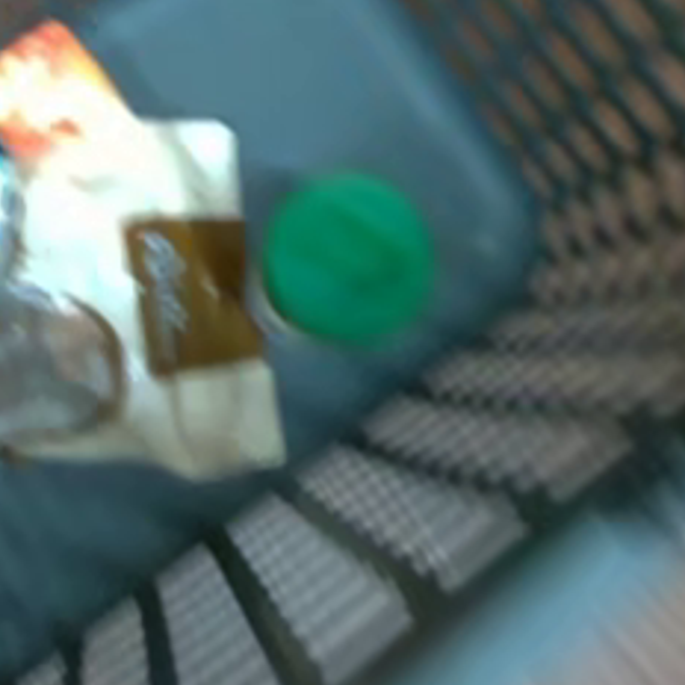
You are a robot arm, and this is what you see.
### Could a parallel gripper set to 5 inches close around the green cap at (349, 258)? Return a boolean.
True

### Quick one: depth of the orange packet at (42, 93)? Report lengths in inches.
The camera is 16.3 inches from the orange packet at (42, 93).

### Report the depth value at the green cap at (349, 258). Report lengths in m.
I'd estimate 0.369 meters.

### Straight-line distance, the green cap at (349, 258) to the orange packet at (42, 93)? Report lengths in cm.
~15.8 centimeters

